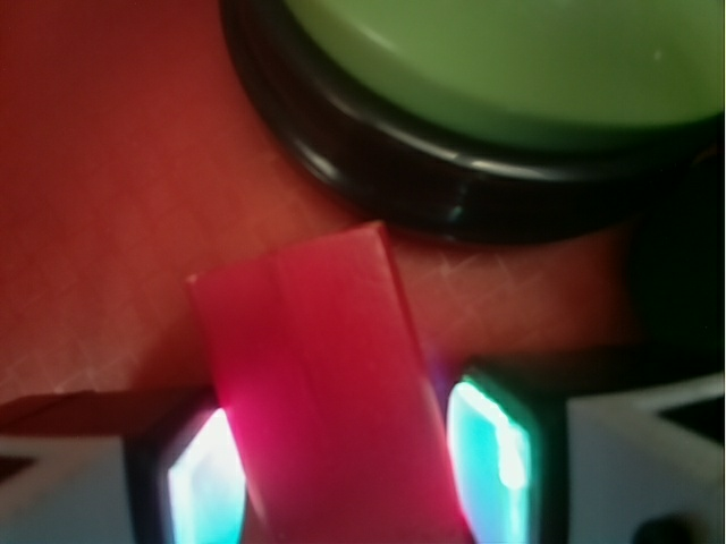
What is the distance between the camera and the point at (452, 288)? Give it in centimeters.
about 6.5 centimeters
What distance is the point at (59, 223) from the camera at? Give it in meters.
about 0.066 meters
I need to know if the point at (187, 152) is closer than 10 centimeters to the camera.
yes
